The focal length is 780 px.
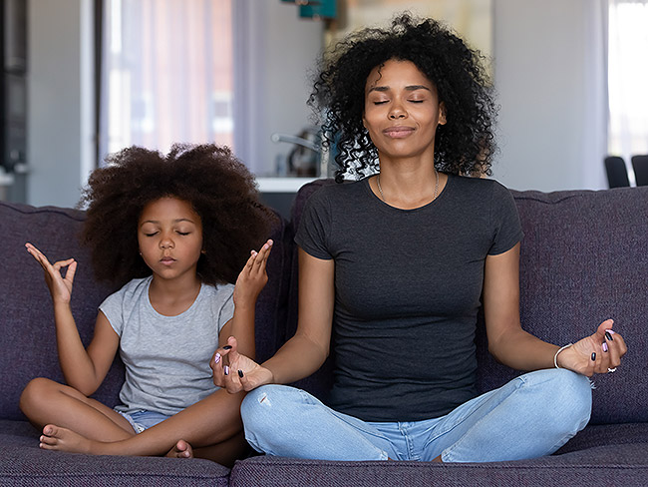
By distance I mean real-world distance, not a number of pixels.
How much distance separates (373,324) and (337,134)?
491 millimetres

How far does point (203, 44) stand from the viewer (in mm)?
5621

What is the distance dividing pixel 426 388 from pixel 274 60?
4.56m

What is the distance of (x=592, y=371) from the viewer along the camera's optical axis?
133 cm

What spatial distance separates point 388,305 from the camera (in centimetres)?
160

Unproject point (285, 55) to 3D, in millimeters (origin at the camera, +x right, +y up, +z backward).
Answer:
(-285, 1397, -5789)

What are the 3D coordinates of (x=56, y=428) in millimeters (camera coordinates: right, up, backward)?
(-524, -362, -1523)

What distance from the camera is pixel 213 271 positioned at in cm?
188

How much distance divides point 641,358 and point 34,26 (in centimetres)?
471

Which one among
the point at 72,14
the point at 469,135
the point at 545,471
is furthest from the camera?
the point at 72,14

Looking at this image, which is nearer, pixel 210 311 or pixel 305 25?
pixel 210 311

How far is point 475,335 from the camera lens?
5.73ft

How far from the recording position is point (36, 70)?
5.23m

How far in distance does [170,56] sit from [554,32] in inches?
104

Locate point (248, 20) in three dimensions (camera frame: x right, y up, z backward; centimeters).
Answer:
(-55, 162, -566)

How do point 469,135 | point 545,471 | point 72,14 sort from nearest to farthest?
1. point 545,471
2. point 469,135
3. point 72,14

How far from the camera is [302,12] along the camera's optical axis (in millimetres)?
4941

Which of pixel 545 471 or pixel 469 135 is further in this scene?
pixel 469 135

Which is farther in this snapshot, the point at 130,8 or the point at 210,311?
the point at 130,8

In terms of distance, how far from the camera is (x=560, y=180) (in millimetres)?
5230

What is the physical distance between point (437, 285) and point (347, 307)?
197 millimetres

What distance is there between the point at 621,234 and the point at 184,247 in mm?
981

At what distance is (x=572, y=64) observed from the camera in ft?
16.8
